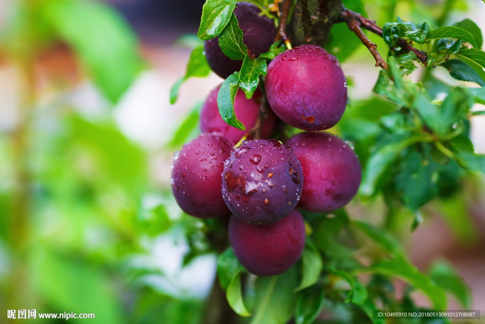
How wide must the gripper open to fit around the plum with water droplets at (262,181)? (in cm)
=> 4.0
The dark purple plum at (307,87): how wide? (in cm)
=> 3.8
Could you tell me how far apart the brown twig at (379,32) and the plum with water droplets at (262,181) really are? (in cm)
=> 9.6
